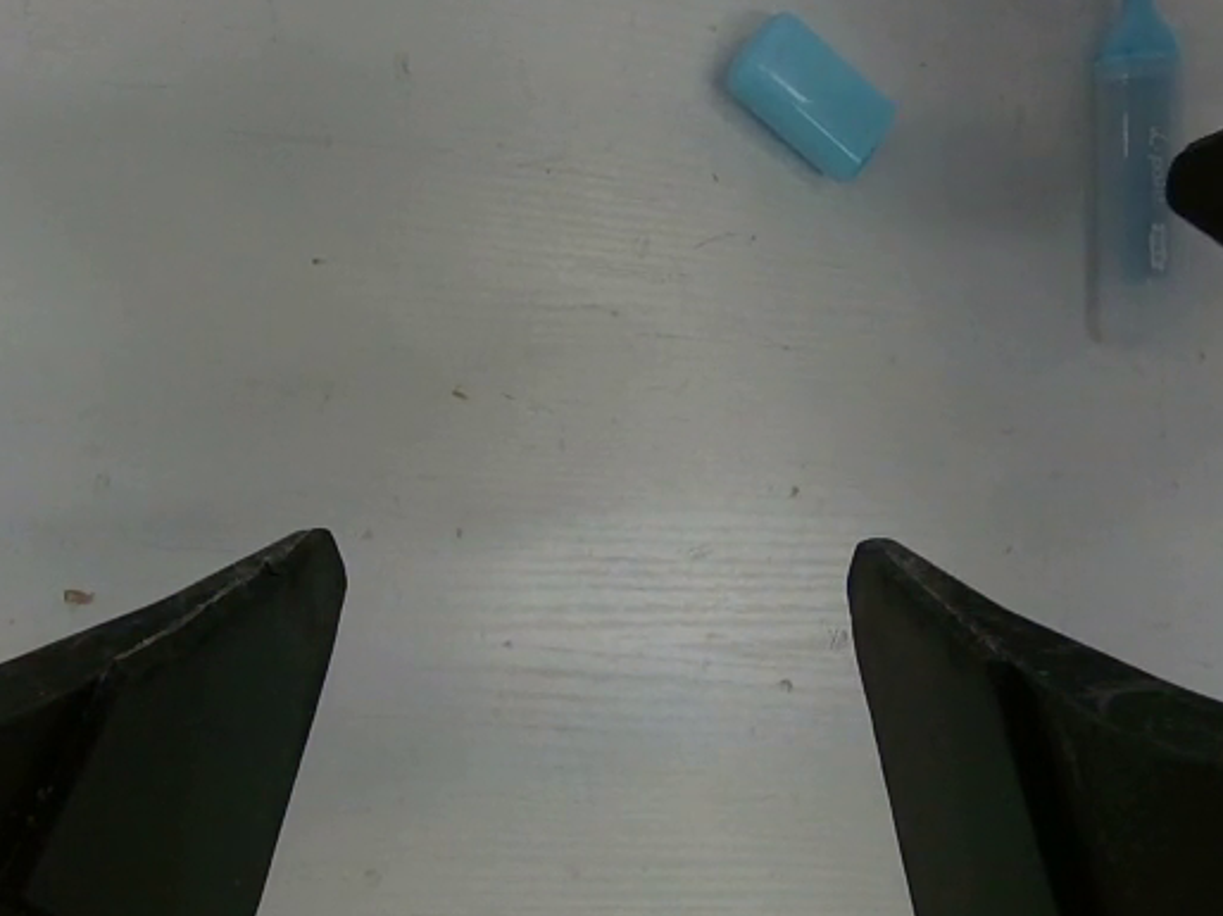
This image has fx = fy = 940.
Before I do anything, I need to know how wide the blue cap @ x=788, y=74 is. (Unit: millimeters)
Around 24mm.
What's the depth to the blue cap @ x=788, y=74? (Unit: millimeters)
Around 228mm.
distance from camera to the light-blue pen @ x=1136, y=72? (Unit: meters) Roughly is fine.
Around 0.25m.
